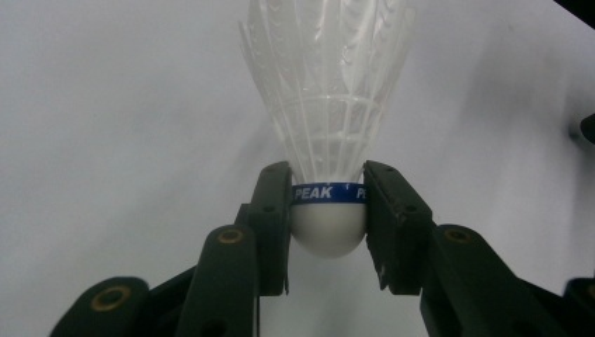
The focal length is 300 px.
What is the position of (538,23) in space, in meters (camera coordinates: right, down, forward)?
(0.227, -0.136, 0.284)

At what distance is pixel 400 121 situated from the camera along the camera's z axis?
19.4cm

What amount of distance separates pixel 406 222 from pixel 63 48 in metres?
0.183

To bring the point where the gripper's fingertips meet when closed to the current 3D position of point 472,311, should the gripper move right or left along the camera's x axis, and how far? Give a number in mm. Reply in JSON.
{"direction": "right", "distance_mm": 18}

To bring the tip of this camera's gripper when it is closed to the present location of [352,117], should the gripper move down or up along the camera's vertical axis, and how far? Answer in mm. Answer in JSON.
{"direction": "up", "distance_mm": 19}

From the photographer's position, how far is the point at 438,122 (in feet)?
0.663

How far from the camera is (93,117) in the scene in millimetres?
144

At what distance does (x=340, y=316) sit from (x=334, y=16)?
12.4 centimetres

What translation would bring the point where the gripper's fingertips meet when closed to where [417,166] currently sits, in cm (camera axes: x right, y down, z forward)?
(6.3, -0.8, 7.1)

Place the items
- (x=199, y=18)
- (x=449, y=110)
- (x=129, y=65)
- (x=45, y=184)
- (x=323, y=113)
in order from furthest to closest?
(x=449, y=110) → (x=199, y=18) → (x=129, y=65) → (x=45, y=184) → (x=323, y=113)

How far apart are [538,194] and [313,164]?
20.0 centimetres

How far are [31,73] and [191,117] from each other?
0.250ft

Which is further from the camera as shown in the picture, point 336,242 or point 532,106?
point 532,106

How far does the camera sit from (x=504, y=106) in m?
0.227

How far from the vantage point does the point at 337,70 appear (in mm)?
72

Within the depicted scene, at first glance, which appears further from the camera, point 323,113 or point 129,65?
point 129,65

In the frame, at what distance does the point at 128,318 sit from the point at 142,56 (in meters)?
0.151

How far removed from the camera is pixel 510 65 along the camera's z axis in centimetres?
24.8

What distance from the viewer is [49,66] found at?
148 mm

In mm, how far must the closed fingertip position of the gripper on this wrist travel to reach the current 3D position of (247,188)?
51

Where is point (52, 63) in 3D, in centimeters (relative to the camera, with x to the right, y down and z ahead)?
(-12.1, -5.1, 14.9)

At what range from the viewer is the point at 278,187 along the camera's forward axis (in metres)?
0.083

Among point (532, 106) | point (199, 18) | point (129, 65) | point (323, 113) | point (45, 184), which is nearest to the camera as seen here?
point (323, 113)

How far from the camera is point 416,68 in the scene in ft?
0.712

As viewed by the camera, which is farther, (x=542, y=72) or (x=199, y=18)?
(x=542, y=72)

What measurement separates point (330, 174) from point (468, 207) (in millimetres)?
141

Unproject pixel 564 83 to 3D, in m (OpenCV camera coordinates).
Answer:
(0.230, -0.072, 0.258)
